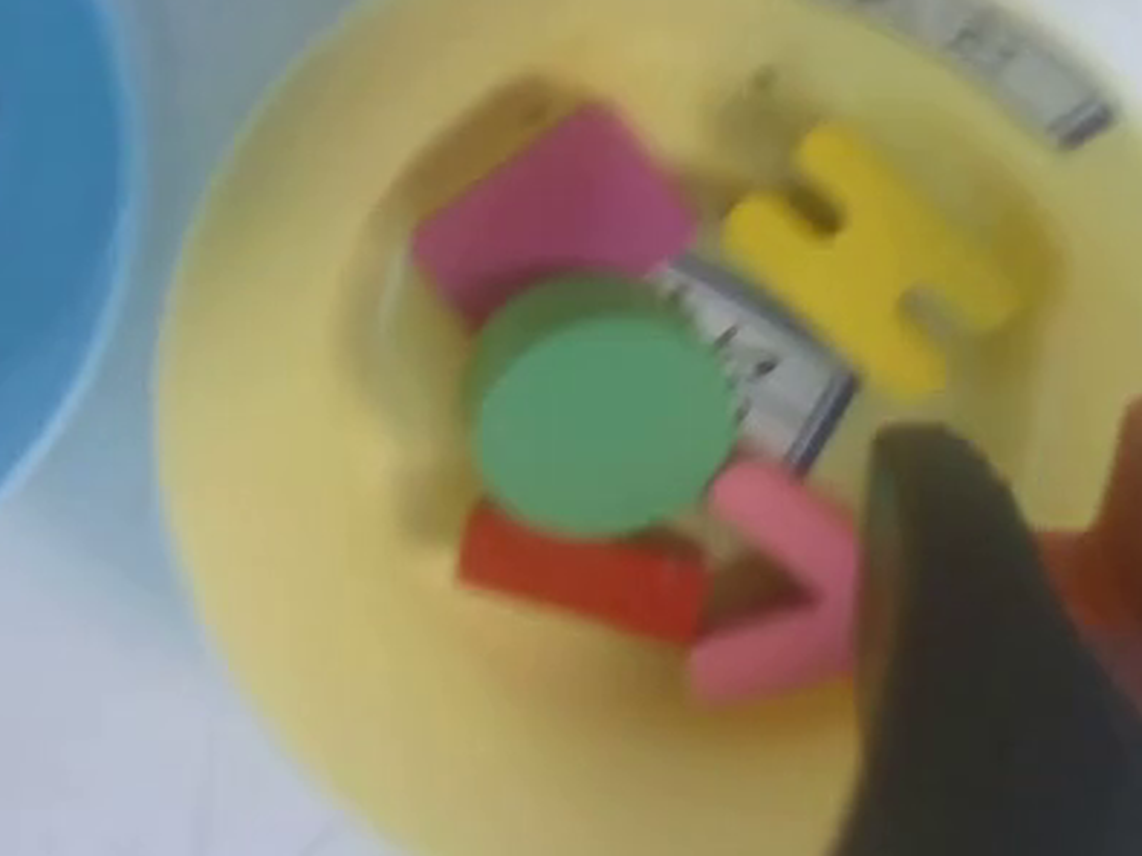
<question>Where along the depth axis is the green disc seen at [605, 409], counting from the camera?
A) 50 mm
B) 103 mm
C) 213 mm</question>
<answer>C) 213 mm</answer>
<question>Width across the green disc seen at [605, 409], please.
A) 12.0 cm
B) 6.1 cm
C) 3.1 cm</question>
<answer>C) 3.1 cm</answer>
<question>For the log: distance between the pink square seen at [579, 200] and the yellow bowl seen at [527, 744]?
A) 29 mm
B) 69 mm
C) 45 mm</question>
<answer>B) 69 mm</answer>
